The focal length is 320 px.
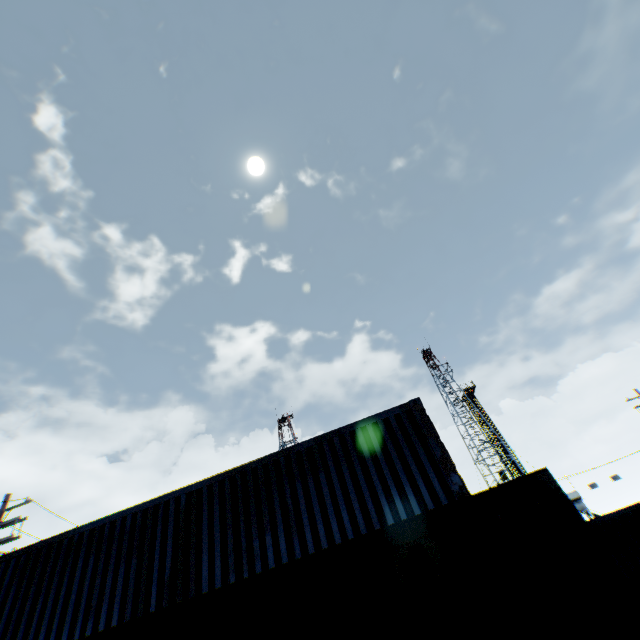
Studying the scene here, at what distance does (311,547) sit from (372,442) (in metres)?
2.54

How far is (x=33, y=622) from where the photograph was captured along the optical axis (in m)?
7.23

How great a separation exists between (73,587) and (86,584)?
35cm

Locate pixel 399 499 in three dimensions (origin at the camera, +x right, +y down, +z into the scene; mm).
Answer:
(1699, 3837, 6840)

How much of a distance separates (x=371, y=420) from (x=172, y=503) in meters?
5.46

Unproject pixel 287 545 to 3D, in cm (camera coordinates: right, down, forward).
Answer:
(-70, 484, 687)

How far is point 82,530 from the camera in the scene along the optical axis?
8273mm

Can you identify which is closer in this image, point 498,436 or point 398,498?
point 398,498

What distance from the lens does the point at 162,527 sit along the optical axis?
7797 mm

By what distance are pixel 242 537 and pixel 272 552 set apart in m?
0.81

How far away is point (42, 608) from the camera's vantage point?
7379 mm

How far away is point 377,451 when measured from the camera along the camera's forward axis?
7.58m

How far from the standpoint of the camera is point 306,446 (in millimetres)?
8102

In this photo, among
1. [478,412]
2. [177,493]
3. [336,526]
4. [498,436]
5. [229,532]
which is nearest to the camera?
[336,526]

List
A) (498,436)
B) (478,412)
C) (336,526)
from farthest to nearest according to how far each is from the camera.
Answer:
(478,412) → (498,436) → (336,526)

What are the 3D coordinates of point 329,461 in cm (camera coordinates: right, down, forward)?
(23, 342, 773)

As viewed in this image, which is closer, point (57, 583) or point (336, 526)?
point (336, 526)

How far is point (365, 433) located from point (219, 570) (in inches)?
170

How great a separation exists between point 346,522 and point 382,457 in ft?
5.13

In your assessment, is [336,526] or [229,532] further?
[229,532]

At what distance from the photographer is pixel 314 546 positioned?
672cm

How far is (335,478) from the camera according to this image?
7.45m

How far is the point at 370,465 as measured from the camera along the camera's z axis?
743 centimetres
